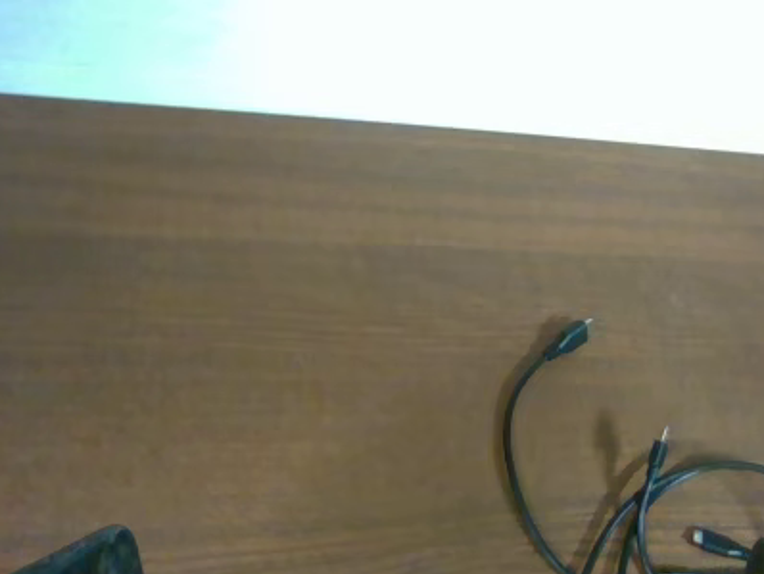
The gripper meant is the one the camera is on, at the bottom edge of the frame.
Distance from the end of the fingers to the small plug seen at (574, 334), please. I need it in millimeters.
=> 443
